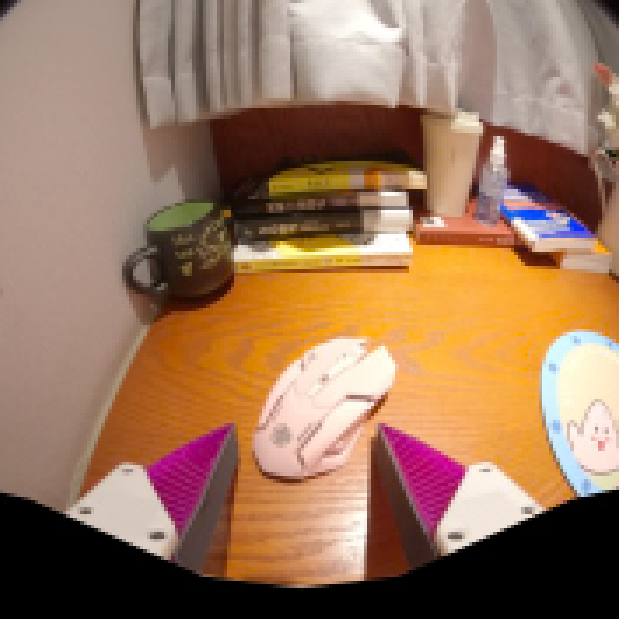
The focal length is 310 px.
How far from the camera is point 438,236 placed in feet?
1.27

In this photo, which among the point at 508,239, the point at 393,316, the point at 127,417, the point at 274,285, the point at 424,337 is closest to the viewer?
the point at 127,417

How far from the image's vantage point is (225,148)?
47.4 centimetres

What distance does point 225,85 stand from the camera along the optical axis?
0.850 ft

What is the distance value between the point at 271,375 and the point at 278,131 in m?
0.41

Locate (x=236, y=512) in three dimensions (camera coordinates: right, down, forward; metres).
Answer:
(-0.048, 0.134, 0.166)

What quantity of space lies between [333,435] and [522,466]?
15.1 cm

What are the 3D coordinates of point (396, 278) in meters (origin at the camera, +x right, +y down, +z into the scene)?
(0.101, -0.037, 0.344)

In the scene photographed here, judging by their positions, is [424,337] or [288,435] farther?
[424,337]

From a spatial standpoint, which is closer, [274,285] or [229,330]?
[229,330]

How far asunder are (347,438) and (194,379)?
0.15 m

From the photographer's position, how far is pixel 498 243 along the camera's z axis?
1.253 feet

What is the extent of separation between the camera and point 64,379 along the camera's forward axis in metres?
0.18

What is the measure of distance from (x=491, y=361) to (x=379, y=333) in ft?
0.36

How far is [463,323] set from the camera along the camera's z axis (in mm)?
280

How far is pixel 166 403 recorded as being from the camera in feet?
0.77

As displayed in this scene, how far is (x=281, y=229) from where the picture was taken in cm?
37.0

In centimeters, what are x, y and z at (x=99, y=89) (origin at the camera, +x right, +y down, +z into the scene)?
(-19.9, -21.3, 17.5)

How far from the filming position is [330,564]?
0.14m

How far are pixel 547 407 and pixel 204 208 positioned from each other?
1.279ft

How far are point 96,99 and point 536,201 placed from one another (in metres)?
0.64

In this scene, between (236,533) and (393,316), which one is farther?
(393,316)

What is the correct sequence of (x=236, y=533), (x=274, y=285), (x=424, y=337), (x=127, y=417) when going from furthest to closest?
(x=274, y=285), (x=424, y=337), (x=127, y=417), (x=236, y=533)
